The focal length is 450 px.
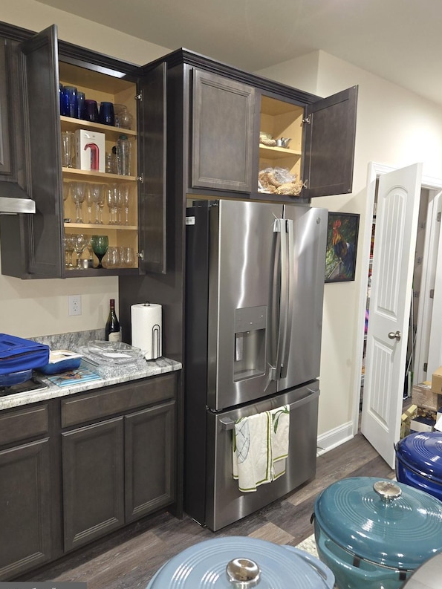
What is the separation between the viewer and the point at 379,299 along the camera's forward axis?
11.6 ft

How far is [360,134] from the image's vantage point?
341 cm

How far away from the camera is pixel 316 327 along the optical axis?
2.85 m

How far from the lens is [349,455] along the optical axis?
3.44m

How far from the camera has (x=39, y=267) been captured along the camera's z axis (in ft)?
7.13

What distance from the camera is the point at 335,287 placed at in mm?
3420

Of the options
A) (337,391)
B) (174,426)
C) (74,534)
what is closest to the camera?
(74,534)

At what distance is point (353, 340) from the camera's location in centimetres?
367

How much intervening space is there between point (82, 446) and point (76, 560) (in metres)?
0.61

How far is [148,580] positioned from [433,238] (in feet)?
12.7

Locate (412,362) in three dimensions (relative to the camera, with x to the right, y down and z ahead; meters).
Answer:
(2.07, 0.74, 4.91)

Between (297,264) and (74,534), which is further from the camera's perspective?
(297,264)

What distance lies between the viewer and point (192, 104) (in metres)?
2.30

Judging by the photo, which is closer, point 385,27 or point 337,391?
point 385,27

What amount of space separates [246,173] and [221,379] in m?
1.16

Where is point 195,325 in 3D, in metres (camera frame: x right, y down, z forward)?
(-0.14, 0.17, 2.44)

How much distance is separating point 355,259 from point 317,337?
97cm

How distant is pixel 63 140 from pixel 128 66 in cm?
52

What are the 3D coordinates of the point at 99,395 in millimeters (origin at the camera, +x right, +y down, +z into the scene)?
(-577, 482, 2160)

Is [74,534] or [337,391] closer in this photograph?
[74,534]

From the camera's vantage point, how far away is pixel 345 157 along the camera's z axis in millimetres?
2674

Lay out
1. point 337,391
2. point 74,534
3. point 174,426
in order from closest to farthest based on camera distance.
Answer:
1. point 74,534
2. point 174,426
3. point 337,391

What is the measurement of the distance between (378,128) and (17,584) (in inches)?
145
